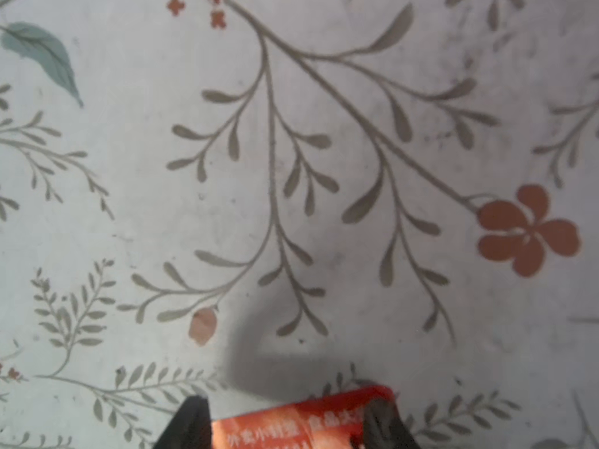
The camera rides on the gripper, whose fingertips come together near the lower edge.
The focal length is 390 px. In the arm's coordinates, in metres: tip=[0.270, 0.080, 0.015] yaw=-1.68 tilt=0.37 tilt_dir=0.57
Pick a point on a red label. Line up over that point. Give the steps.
Red label: at (288, 448)
Going straight down, the gripper lands at: (296, 398)
Offset right in the image ≈ -0.002 m
Offset up in the image ≈ -0.015 m
Image right, in the arm's axes = (cos(yaw), sin(yaw)) = (cos(-1.68), sin(-1.68)) = (-0.109, -0.994)
Image up, in the arm's axes = (-sin(yaw), cos(yaw)) = (0.994, -0.109)
Move = offset right × image right + offset up × image up = -0.002 × (-0.109, -0.994) + (-0.015) × (0.994, -0.109) = (-0.015, 0.004) m
Goal = tip + move = (0.270, 0.080) + (-0.015, 0.004) = (0.255, 0.084) m
Distance to move = √((-0.015)² + 0.004²) = 0.016 m
Already lined up (within 0.02 m)? 0.016 < 0.02, so yes
